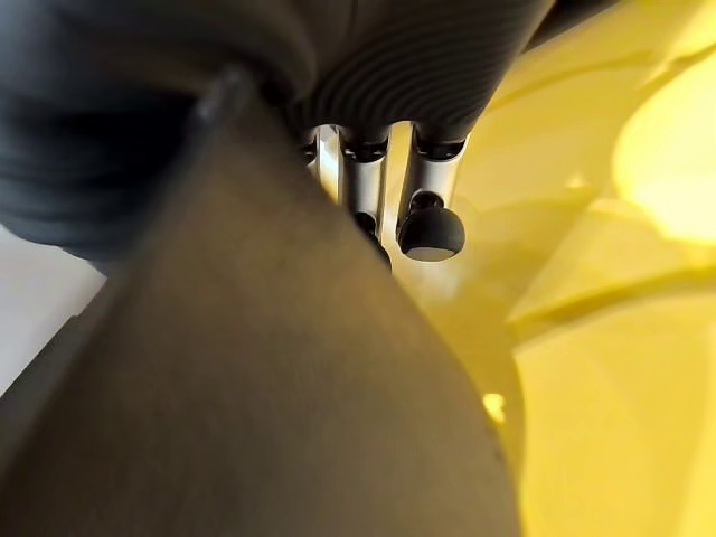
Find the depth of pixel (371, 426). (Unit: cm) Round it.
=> 6 cm
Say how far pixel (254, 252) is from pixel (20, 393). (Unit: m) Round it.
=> 0.04 m
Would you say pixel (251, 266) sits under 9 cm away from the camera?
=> yes
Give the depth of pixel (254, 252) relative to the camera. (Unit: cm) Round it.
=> 6 cm
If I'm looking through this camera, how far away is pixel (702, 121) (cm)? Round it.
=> 20 cm
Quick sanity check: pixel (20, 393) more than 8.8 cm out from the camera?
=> no
